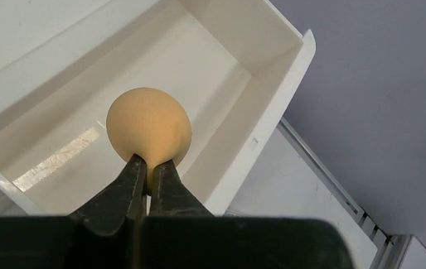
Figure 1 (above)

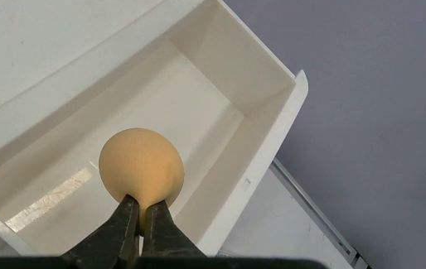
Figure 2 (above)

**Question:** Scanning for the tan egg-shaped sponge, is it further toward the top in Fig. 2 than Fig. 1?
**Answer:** No.

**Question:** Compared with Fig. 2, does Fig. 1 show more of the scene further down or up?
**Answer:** Down.

